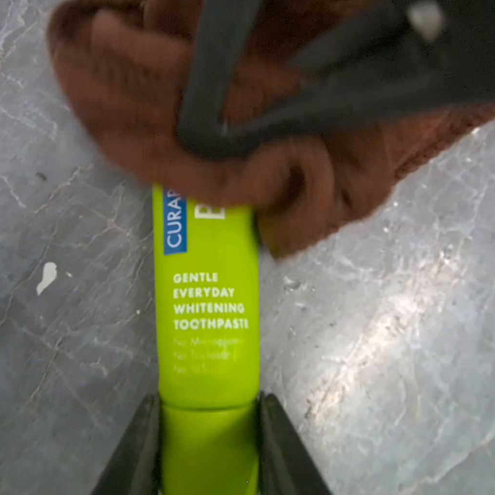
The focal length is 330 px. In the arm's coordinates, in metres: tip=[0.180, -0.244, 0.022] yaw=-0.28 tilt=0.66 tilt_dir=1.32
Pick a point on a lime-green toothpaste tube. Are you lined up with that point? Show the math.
Lime-green toothpaste tube: pixel (206, 313)
Where the gripper would land, going straight down: (208, 408)
Gap right in the image ≈ 0.000 m
Gap up in the image ≈ 0.026 m
Image right, in the arm's axes = (cos(yaw), sin(yaw)) = (cos(-0.28), sin(-0.28)) = (0.961, -0.276)
Image up, in the arm's axes = (-sin(yaw), cos(yaw)) = (0.276, 0.961)
Move = gap right × image right + gap up × image up = 0.000 × (0.961, -0.276) + 0.026 × (0.276, 0.961) = (0.007, 0.025) m
Target = tip + move = (0.180, -0.244) + (0.007, 0.025) = (0.187, -0.219) m
Length of the move = √(0.007² + 0.025²) = 0.026 m
Lined up (within 0.02 m)? 0.026 ≥ 0.02, so no
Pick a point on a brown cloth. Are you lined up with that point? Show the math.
Brown cloth: pixel (129, 83)
Where the gripper would land, going straight down: (208, 408)
Gap right in the image ≈ -0.021 m
Gap up in the image ≈ 0.085 m
Image right, in the arm's axes = (cos(yaw), sin(yaw)) = (cos(-0.28), sin(-0.28)) = (0.961, -0.276)
Image up, in the arm's axes = (-sin(yaw), cos(yaw)) = (0.276, 0.961)
Move = gap right × image right + gap up × image up = -0.021 × (0.961, -0.276) + 0.085 × (0.276, 0.961) = (0.003, 0.087) m
Target = tip + move = (0.180, -0.244) + (0.003, 0.087) = (0.183, -0.157) m
Length of the move = √(0.003² + 0.087²) = 0.087 m
Lined up (within 0.02 m)? 0.087 ≥ 0.02, so no
